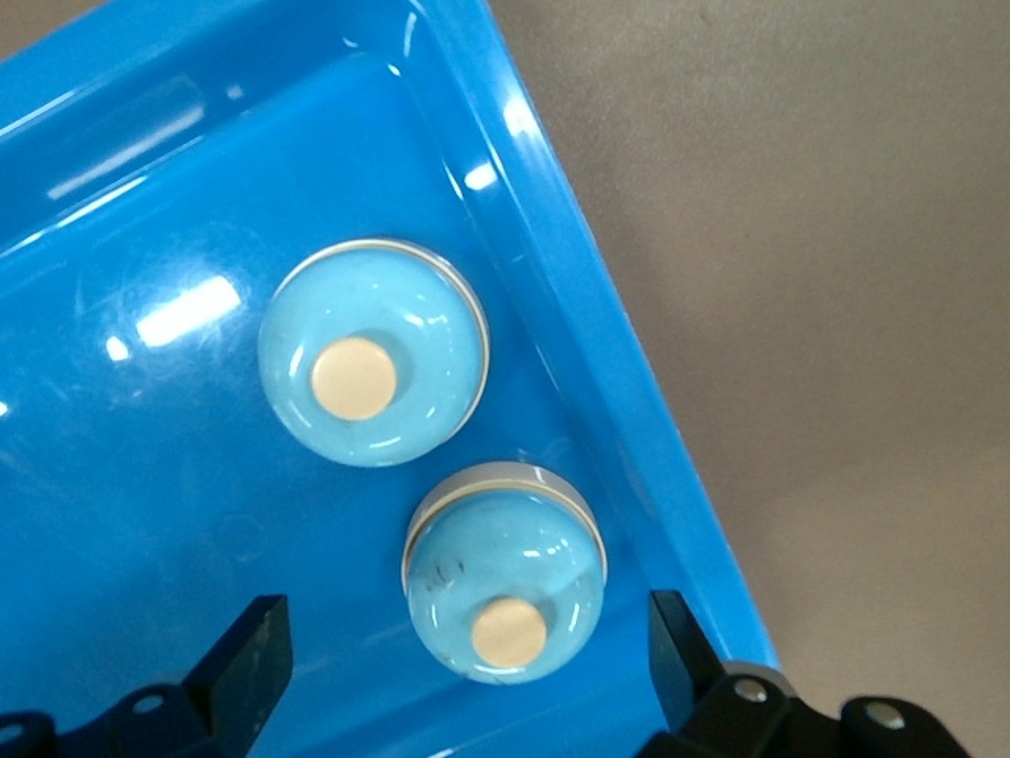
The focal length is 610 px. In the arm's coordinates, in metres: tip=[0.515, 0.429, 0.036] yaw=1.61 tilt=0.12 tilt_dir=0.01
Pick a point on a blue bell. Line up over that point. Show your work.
Blue bell: at (505, 592)
Going straight down, the gripper lands at: (468, 604)
Offset right in the image: about 0.010 m
Offset up in the image: about 0.003 m
Image right, in the arm's axes = (cos(yaw), sin(yaw)) = (cos(1.61), sin(1.61)) = (-0.039, 0.999)
Image up, in the arm's axes = (-sin(yaw), cos(yaw)) = (-0.999, -0.039)
Move = offset right * image right + offset up * image up = 0.010 * (-0.039, 0.999) + 0.003 * (-0.999, -0.039) = (-0.003, 0.010) m
New position = tip + move = (0.515, 0.429) + (-0.003, 0.010) = (0.512, 0.439) m
Distance to move = sqrt((-0.003)^2 + 0.010^2) = 0.010 m
Lined up already (within 0.02 m)? 0.010 < 0.02, so yes
